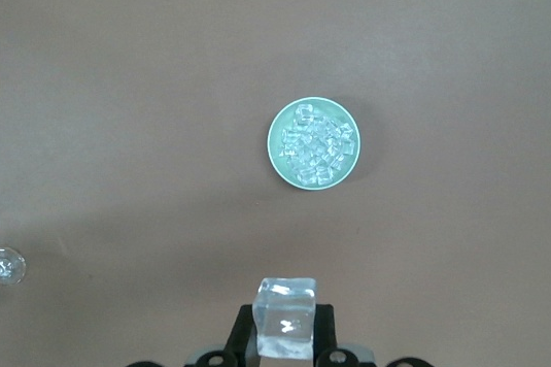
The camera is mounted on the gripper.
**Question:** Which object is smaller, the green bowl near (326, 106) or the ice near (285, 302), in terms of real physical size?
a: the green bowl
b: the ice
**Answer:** b

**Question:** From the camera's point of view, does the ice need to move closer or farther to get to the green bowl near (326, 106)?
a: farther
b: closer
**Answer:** a

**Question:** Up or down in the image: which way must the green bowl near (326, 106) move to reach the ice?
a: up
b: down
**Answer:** b

